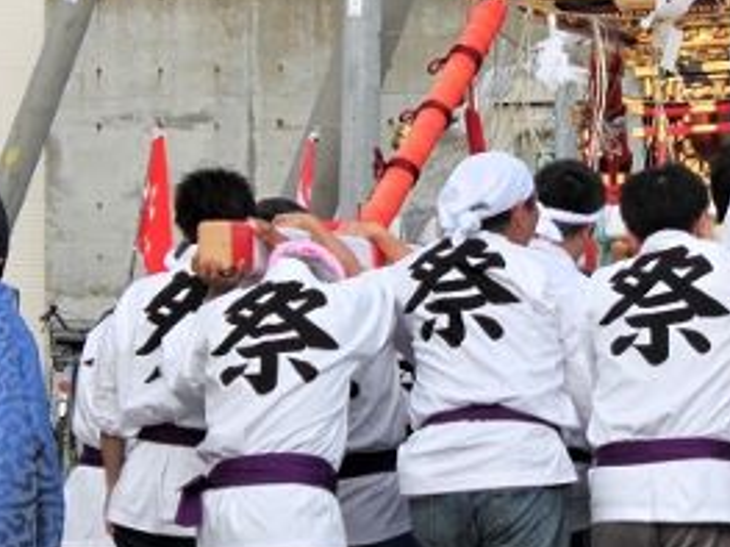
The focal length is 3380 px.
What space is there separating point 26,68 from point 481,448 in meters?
24.0

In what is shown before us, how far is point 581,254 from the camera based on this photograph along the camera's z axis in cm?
1124

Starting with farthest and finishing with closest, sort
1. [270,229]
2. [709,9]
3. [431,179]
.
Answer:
[431,179] > [709,9] > [270,229]

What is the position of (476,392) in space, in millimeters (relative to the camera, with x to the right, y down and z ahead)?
(330, 356, 10062)

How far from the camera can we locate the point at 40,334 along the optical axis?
1303 inches

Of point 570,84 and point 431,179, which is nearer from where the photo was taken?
point 570,84

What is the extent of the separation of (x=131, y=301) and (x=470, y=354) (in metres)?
1.18

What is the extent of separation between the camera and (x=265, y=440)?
9766mm

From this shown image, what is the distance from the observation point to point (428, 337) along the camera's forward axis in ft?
33.3

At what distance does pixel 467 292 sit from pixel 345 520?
1.11 m

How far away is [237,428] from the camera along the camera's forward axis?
9.79 m

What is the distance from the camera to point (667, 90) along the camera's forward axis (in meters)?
15.2

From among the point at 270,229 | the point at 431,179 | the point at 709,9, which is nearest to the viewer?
the point at 270,229

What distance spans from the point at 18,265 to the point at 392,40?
16.7 m

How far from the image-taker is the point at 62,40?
72.6 feet

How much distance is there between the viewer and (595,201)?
11.0 m

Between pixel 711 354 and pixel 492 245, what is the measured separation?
2.45ft

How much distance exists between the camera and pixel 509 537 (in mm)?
10024

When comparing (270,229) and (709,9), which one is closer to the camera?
(270,229)

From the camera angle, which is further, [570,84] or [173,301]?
[570,84]

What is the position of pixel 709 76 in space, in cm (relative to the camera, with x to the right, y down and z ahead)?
(154, -88, 1505)

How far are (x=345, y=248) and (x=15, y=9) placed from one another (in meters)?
23.7

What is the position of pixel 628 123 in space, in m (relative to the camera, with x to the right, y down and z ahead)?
(1.20, -0.68, 15.31)
